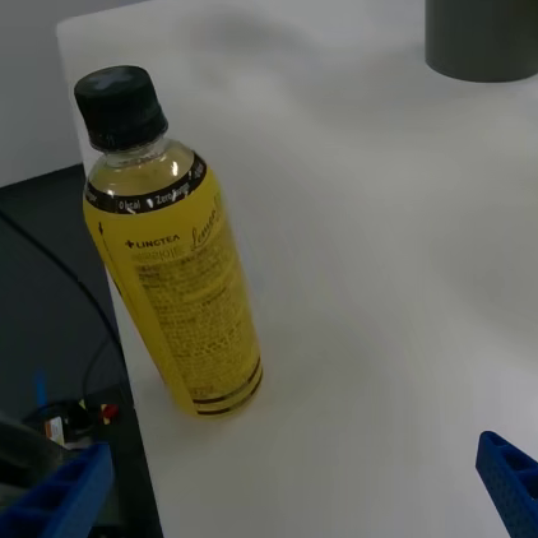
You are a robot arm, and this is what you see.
Q: Does the plastic bottle at <175, 278> have a width larger than 0.09 m?
A: no
